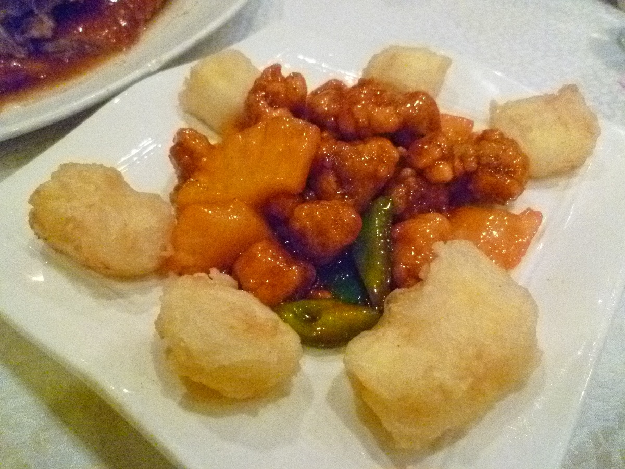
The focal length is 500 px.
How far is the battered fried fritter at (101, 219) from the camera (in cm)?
25.9
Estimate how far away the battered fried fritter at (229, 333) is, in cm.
22.4
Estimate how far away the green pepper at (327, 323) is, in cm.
23.8
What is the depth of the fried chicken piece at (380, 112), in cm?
31.7
